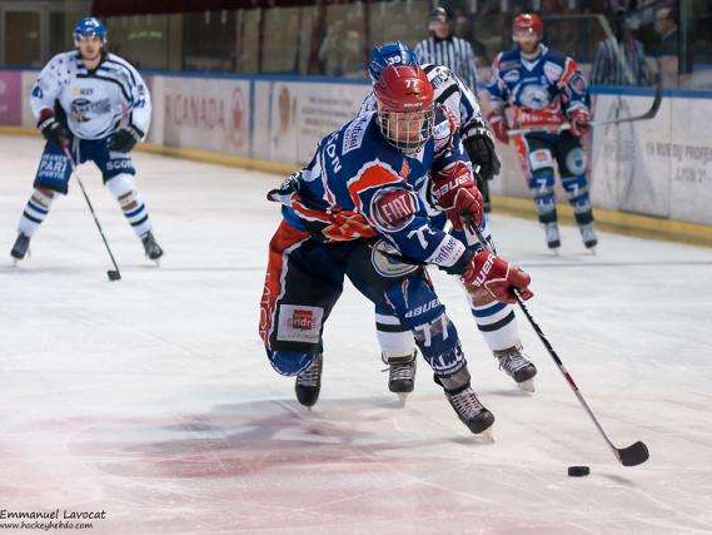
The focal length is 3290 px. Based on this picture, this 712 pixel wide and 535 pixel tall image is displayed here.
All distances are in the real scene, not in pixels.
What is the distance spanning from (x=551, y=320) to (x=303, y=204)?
4.58 meters

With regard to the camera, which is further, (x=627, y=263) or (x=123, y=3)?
(x=123, y=3)

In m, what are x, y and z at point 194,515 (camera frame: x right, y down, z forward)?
(-0.37, 0.57, 7.56)

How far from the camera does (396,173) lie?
843cm

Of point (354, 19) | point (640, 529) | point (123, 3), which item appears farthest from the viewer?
point (123, 3)

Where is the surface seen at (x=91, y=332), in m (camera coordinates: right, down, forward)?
(-1.03, 0.25, 12.83)

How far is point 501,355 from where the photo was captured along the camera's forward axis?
10724 millimetres

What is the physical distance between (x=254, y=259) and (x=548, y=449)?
886 centimetres

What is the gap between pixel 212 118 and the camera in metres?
32.4

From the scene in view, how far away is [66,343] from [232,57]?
960 inches

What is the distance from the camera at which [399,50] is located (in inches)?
367

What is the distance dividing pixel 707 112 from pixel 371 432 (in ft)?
34.9

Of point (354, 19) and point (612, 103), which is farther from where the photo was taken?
point (354, 19)

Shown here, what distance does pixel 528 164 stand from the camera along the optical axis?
62.2ft

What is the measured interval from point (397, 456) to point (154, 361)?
2.93m

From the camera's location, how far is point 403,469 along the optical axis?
855 centimetres

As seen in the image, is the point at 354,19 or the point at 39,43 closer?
the point at 354,19

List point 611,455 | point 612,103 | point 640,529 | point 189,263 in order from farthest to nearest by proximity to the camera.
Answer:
point 612,103
point 189,263
point 611,455
point 640,529

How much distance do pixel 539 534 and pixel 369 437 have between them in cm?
201

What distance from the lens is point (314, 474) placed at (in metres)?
8.42

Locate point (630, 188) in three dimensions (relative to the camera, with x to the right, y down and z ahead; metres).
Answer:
(1.76, -0.51, 21.09)

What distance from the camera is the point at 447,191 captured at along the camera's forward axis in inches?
380

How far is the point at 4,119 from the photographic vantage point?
129ft
